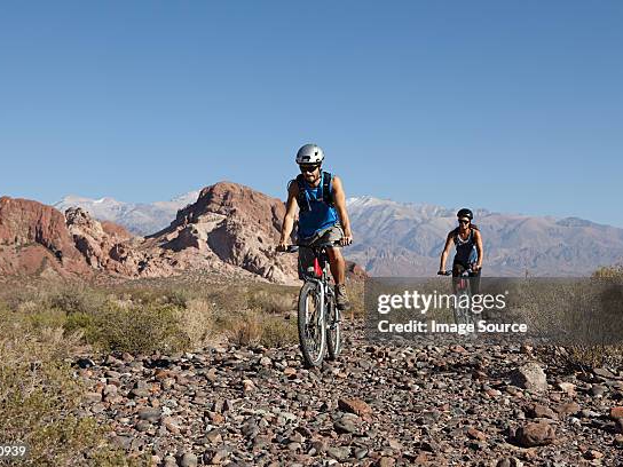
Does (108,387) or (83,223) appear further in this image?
(83,223)

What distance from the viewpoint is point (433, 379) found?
337 inches

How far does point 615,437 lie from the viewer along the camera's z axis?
20.6ft

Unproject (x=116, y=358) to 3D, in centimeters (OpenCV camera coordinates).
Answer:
(-287, 184, 991)

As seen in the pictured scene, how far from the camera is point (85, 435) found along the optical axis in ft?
14.1

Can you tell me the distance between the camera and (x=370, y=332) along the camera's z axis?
13684 mm

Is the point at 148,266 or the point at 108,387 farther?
the point at 148,266

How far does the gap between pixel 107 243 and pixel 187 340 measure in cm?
5997

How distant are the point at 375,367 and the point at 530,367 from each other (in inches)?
82.7

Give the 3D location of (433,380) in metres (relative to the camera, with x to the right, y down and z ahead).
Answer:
(1.52, 1.84, 8.48)

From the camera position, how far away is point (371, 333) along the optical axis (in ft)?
44.3

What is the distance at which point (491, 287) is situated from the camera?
16.9m

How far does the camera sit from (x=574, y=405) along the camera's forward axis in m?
7.14

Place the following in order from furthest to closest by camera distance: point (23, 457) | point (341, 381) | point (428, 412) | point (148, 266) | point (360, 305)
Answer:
point (148, 266), point (360, 305), point (341, 381), point (428, 412), point (23, 457)

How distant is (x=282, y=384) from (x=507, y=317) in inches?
353

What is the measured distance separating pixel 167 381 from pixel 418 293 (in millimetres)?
11157

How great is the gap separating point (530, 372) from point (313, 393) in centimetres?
267

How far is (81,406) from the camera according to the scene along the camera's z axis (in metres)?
6.40

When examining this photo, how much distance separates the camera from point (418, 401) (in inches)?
296

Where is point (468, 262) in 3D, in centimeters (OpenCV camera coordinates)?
(302, 56, 1302)

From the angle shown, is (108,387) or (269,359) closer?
(108,387)

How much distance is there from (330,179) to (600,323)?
13.7 ft

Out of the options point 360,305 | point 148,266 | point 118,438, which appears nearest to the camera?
point 118,438
